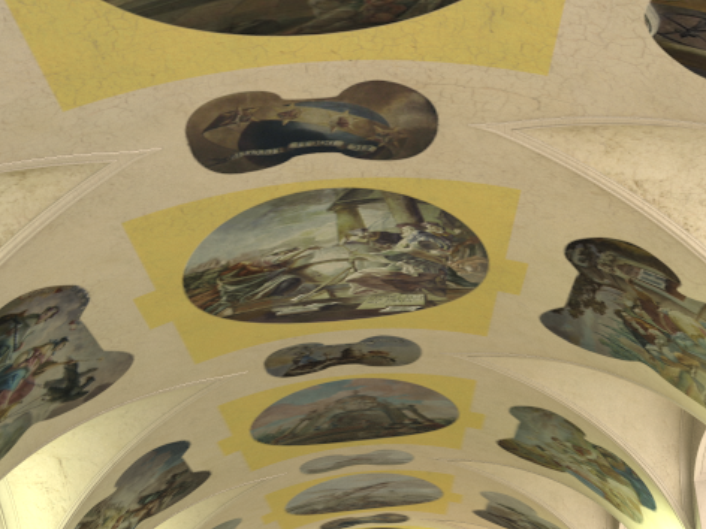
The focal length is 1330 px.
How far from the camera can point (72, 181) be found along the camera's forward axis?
43.4ft

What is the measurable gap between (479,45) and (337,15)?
127 cm

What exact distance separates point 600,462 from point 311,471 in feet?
24.4

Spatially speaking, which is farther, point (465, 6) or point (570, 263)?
point (570, 263)

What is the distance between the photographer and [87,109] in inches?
476

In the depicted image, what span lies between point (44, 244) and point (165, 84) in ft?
9.21

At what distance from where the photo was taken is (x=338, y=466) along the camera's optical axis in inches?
1122

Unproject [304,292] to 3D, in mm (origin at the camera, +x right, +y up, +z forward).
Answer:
(-630, -374, 17751)

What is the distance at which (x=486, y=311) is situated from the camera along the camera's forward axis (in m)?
18.4

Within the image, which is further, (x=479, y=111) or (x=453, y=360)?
(x=453, y=360)

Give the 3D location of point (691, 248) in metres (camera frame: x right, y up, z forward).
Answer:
(3.65, 0.19, 14.13)

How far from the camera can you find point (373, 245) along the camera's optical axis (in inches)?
645

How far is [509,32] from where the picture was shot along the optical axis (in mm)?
11460

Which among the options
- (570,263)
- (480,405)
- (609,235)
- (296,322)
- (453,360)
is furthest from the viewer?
(480,405)

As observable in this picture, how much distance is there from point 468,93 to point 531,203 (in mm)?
2449

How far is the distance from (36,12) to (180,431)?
40.4 ft

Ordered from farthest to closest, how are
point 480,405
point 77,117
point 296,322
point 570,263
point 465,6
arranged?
1. point 480,405
2. point 296,322
3. point 570,263
4. point 77,117
5. point 465,6

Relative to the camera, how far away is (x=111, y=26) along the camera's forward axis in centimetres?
1106

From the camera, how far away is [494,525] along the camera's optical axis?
33.6 m

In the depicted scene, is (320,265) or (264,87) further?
(320,265)

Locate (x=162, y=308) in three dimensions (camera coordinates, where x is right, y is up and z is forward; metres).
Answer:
(-2.35, -0.57, 16.95)

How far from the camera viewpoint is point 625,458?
72.1 feet

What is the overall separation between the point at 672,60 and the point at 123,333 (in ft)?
28.1
